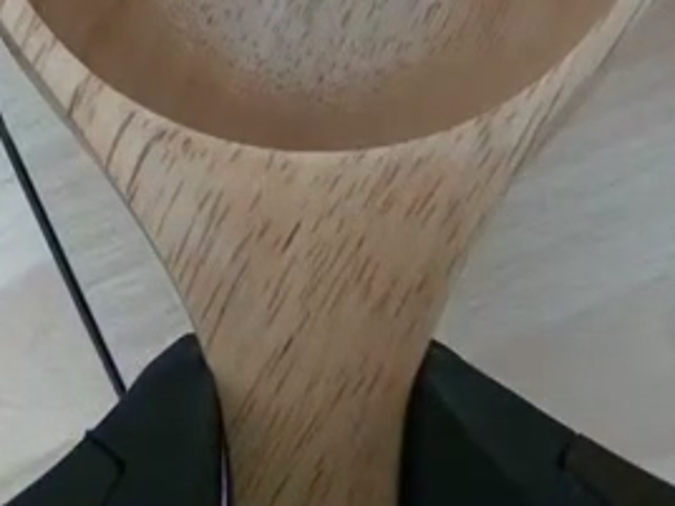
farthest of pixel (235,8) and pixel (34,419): pixel (34,419)
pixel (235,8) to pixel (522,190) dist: 76 mm
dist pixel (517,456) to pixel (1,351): 184 mm
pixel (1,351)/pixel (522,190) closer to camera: pixel (522,190)
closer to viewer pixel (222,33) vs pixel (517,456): pixel (517,456)
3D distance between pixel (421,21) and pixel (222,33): 30 mm
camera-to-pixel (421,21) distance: 124 mm
